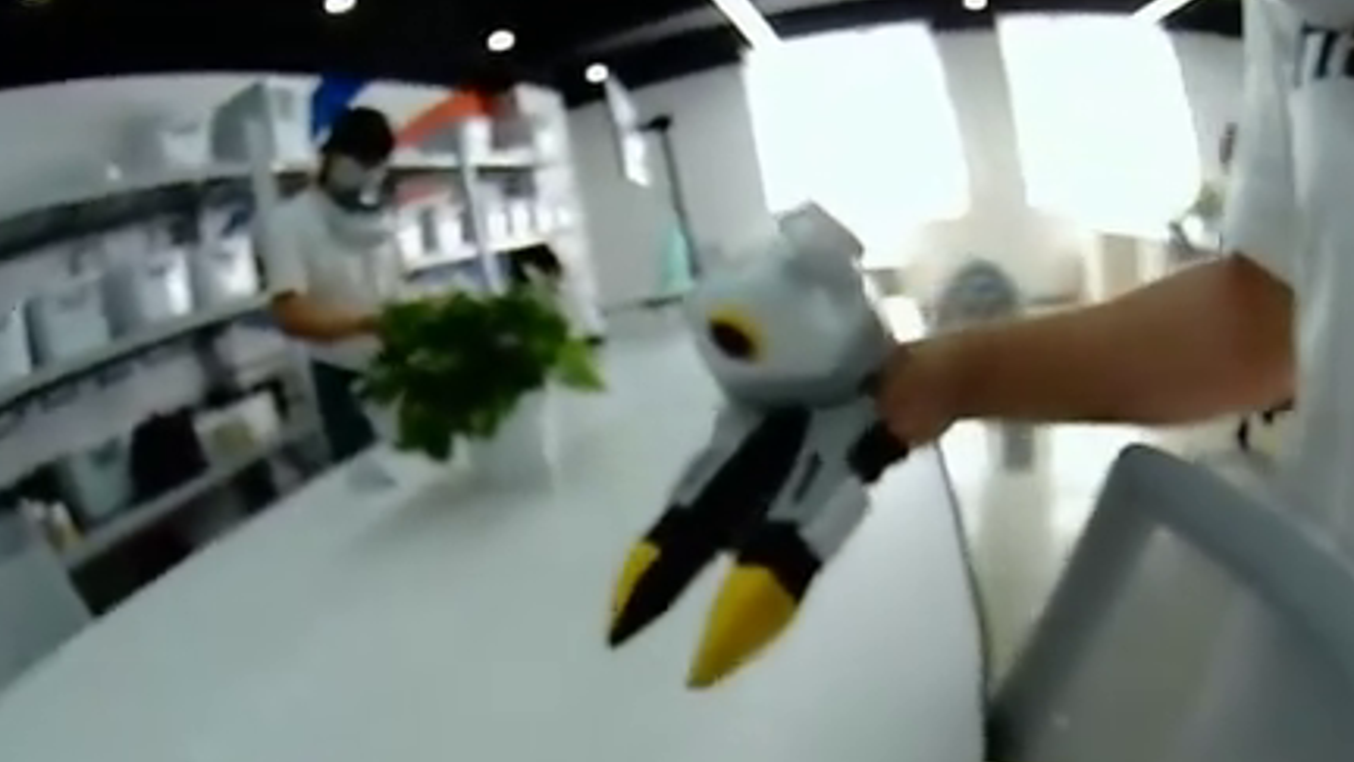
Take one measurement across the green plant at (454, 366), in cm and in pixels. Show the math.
Real size: about 29.8 cm
Edge pixels: (375, 404), (563, 316)
Size in the image = sqrt((563 - 375)^2 + (404 - 316)^2) = 208 px
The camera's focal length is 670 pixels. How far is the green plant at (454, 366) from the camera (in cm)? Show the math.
Depth = focal length * real size / size in the image = 670 * 29.8 / 208 = 96.0 cm
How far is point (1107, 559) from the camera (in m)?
0.297
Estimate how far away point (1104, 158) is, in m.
3.703
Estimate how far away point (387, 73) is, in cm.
328.2
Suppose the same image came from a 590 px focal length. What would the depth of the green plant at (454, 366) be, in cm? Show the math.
Depth = focal length * real size / size in the image = 590 * 29.8 / 208 = 84.5 cm
